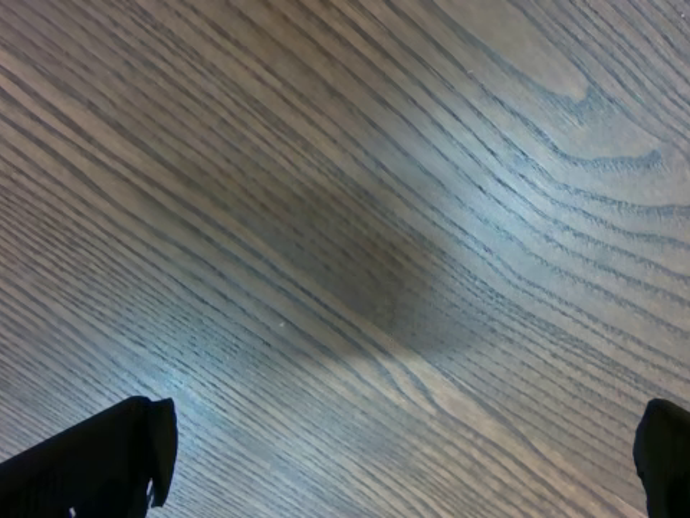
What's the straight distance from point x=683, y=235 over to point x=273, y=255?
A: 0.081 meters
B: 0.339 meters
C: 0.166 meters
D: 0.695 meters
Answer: C
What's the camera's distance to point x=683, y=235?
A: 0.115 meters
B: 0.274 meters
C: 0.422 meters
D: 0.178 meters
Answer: D
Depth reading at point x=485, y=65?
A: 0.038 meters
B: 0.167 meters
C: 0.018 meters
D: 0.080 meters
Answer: B
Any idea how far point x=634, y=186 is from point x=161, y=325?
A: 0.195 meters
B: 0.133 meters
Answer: A
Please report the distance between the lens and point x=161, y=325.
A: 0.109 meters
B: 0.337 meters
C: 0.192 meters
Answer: C
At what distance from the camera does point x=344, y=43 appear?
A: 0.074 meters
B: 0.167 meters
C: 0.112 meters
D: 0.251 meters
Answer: B
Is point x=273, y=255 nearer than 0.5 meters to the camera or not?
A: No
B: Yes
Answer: B
